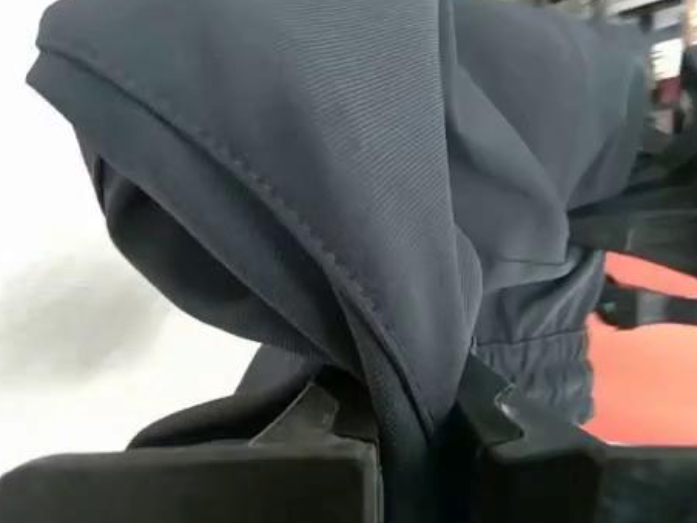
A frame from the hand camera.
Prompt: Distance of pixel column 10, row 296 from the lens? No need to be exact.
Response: 22 centimeters.

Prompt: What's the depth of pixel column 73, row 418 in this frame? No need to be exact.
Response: It's roughly 24 centimeters from the lens.

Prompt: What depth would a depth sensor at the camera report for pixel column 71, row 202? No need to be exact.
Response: It's about 25 centimeters away.

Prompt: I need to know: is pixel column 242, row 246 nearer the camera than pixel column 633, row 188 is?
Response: Yes

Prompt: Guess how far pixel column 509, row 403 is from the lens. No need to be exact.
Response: Pixel column 509, row 403 sits about 7 centimeters away.

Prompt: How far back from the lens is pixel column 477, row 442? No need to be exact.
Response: Maybe 6 centimeters.

